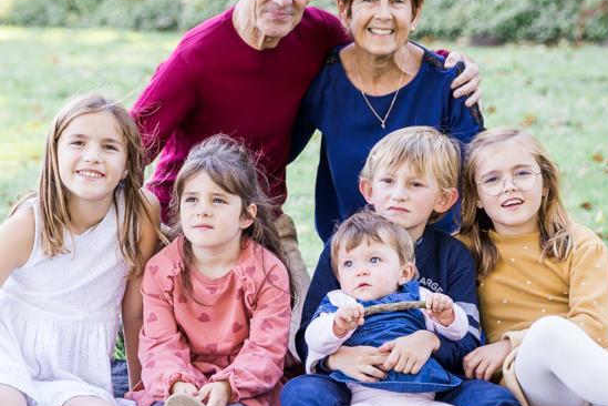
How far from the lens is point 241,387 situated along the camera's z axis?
3547 millimetres

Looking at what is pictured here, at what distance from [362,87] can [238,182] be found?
0.79 m

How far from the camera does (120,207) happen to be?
3.84 meters

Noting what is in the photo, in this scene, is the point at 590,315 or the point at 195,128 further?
the point at 195,128

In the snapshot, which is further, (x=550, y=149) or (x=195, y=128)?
(x=550, y=149)

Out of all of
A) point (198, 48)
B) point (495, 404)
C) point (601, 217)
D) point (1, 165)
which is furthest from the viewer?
point (1, 165)

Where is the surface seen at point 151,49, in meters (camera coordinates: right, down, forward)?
(-1.72, -1.72, 12.51)

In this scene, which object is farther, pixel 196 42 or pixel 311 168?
pixel 311 168

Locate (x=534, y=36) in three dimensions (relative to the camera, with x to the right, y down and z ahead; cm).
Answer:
(263, -190, 1273)

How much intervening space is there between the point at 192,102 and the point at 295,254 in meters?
0.70

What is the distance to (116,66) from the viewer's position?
11.2 metres

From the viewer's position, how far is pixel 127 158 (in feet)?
12.4

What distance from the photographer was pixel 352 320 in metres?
3.44

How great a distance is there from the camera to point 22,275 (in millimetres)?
3752

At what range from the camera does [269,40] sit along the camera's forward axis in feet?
13.6

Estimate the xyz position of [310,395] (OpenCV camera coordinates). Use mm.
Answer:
(20, 591, 3469)

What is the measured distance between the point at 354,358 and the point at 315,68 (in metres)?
1.28

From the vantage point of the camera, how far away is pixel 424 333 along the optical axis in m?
3.51

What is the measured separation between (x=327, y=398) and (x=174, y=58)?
57.2 inches

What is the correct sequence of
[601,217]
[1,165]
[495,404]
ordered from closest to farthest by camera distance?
[495,404]
[601,217]
[1,165]

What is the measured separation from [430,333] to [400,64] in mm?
1147

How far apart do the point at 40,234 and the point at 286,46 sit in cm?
119

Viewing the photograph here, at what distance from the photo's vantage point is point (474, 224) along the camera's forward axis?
152 inches
